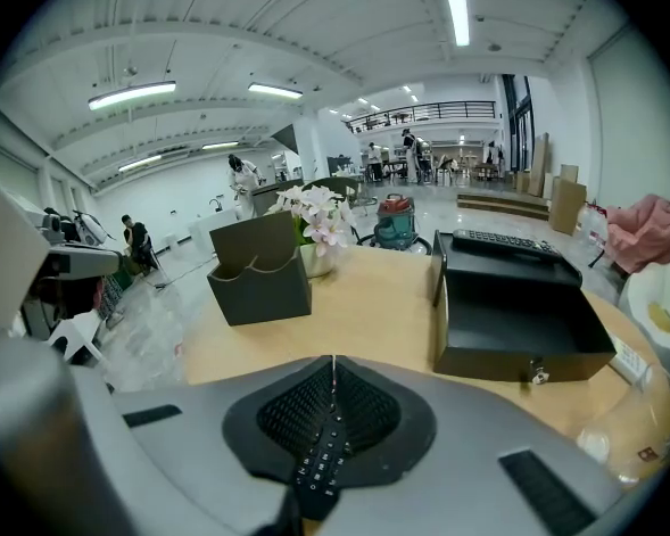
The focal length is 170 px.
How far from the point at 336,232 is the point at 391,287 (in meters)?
0.148

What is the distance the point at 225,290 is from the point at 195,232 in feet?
12.257

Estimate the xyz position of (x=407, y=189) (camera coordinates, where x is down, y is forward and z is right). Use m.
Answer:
(-1.789, 3.560, 1.655)

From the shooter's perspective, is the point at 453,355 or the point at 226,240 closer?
the point at 453,355

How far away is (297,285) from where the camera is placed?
10.39 inches

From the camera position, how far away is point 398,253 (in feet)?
1.410

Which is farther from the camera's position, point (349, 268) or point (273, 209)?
point (349, 268)

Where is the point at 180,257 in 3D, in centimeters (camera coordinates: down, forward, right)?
(-22.6, 286.7, -323.0)

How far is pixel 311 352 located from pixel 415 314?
6.55 inches

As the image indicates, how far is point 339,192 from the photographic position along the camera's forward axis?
1.403m

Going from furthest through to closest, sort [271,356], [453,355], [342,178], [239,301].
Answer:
[342,178] > [239,301] > [271,356] > [453,355]

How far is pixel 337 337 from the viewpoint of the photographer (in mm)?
239

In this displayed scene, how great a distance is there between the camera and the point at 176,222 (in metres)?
4.042

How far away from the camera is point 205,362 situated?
217mm

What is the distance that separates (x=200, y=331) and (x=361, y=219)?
8.450 ft

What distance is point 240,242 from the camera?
0.925 feet

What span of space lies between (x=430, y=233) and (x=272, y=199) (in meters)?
2.150

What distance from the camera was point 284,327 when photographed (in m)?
0.270

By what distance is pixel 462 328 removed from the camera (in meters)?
0.196

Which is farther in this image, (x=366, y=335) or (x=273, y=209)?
(x=273, y=209)

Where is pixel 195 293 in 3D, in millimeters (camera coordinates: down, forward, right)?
(248, 1435, -1407)

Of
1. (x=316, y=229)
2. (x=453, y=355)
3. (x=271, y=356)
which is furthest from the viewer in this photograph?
(x=316, y=229)

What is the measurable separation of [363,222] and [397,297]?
2.258m
